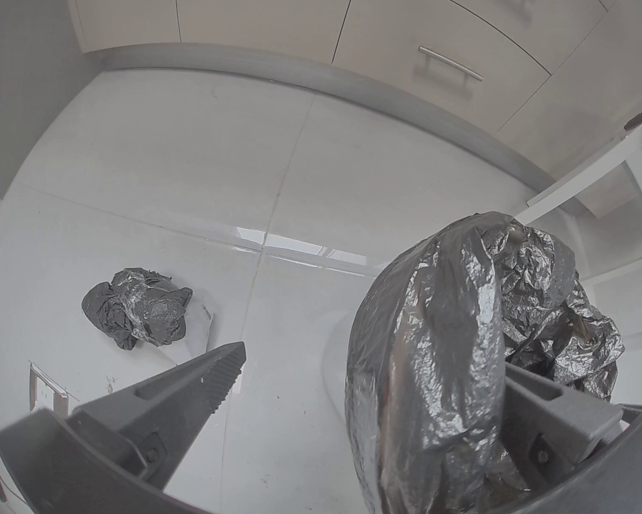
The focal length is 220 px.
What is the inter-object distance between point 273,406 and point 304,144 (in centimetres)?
46.5

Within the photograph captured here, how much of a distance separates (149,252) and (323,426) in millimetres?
369

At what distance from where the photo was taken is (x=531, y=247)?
11.0 centimetres

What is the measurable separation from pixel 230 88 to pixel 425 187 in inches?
21.33

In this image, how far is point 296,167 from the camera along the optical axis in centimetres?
40.1

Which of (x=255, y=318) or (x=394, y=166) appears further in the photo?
(x=394, y=166)

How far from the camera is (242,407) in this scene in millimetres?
268

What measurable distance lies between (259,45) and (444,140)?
55.4cm

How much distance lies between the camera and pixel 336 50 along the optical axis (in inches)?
13.55

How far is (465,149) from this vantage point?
546 millimetres

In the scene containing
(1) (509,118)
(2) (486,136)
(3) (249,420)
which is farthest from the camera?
(2) (486,136)

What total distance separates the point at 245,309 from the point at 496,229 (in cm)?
30.9

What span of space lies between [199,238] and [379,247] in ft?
0.987

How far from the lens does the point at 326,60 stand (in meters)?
0.365

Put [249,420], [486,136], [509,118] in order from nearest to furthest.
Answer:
[249,420], [509,118], [486,136]

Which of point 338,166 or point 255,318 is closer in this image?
point 255,318

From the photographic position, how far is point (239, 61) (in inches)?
16.55

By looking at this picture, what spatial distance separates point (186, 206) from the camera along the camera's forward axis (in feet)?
1.114

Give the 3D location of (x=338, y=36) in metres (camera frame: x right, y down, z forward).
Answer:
(0.023, -0.433, 0.312)

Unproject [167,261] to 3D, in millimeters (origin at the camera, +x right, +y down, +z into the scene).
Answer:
(-238, 10, 309)

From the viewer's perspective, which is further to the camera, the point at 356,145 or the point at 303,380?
the point at 356,145

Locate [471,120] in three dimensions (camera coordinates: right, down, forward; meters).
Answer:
(0.370, -0.337, 0.410)

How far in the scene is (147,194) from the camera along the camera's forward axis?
0.332 meters
